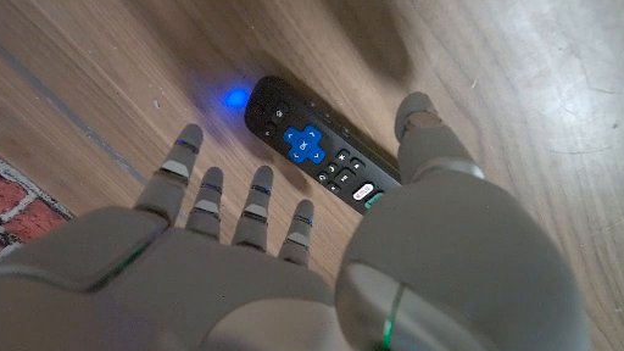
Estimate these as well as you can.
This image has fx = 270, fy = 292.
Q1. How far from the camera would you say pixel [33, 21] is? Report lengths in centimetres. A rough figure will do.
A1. 20 cm

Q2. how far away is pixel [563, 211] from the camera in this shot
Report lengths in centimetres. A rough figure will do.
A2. 17 cm

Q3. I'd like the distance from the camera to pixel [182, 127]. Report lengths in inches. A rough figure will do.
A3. 9 in

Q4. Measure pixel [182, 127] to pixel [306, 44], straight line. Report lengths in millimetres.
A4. 130 mm

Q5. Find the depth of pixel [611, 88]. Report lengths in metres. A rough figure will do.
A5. 0.13 m

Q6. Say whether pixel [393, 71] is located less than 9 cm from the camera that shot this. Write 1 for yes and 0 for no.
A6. 0

